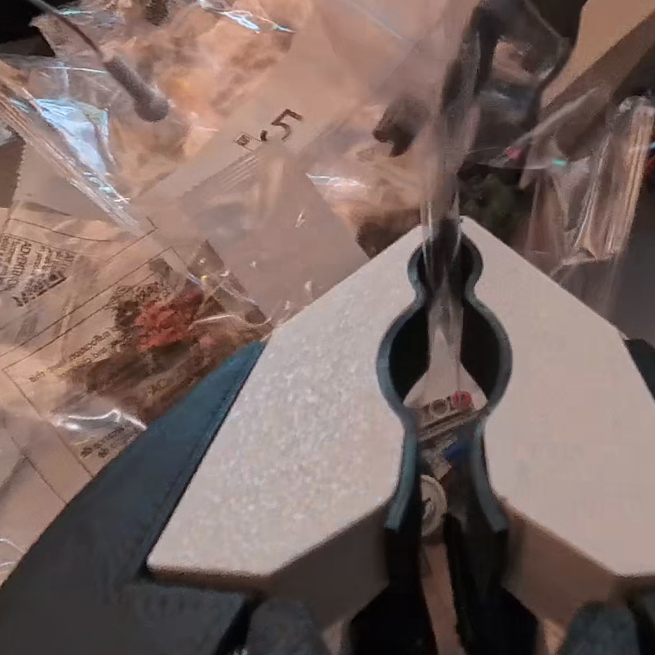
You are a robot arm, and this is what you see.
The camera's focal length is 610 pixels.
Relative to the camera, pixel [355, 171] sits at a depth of 25 centimeters.
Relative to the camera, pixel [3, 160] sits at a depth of 37 centimeters.
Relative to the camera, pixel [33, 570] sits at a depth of 7 centimeters.
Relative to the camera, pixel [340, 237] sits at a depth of 24 centimeters.
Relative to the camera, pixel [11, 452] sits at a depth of 26 centimeters.
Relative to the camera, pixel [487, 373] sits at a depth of 10 centimeters.
